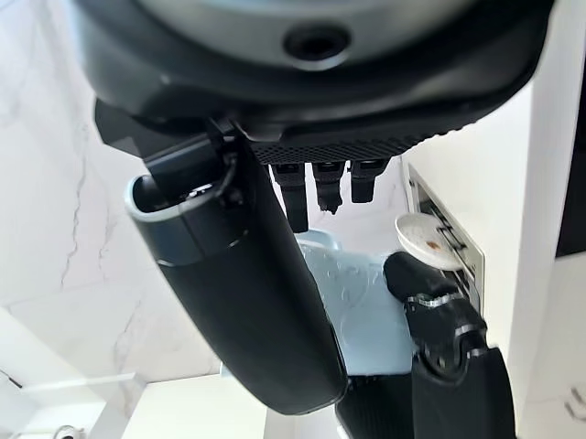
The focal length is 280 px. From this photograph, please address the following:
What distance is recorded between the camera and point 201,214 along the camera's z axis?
0.06 m

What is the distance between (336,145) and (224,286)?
4.7 centimetres

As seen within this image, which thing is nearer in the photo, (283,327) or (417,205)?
(283,327)

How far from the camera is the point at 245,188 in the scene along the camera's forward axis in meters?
0.06

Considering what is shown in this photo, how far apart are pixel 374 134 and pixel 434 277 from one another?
11.9cm

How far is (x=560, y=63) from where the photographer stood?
212 millimetres

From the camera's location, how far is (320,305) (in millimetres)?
89

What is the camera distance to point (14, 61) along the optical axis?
0.71 meters

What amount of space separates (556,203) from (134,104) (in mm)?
374

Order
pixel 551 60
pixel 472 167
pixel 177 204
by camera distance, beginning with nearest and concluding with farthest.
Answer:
1. pixel 177 204
2. pixel 551 60
3. pixel 472 167

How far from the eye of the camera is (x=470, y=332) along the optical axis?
135 millimetres

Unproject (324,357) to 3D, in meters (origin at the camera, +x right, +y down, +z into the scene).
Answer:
(0.011, 0.041, 0.090)

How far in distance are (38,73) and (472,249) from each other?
110.3 centimetres

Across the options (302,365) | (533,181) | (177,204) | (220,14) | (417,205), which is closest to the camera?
(220,14)

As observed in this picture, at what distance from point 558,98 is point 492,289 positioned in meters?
0.29

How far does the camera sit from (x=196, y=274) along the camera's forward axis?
0.07 m

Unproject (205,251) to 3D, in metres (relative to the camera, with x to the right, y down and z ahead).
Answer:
(-0.020, 0.005, 0.063)

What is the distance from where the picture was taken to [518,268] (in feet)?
1.09

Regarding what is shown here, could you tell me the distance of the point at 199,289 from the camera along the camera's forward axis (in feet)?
0.22

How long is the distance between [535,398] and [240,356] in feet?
2.48

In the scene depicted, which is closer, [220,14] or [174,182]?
[220,14]

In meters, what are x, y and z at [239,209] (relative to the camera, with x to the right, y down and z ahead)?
(-0.012, -0.005, 0.063)
